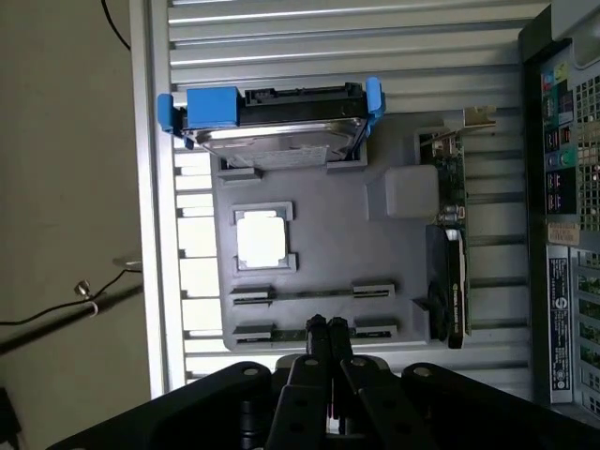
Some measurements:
estimated 3D distance, the metal bracket @ (478,117) to the square silver processor @ (260,239): 19.5 cm
distance camera to point (237,299): 32.6 cm
sensor-to-square silver processor @ (260,239) distance: 32.8 cm
the metal bracket @ (478,117) depth from viewpoint: 21.6 cm
camera distance point (99,318) minus point (515,347): 88.6 cm
point (250,379) camera depth: 9.8 cm
point (58,418) vs point (465,85) closest: point (465,85)
measured depth of point (123,129): 122.6 cm
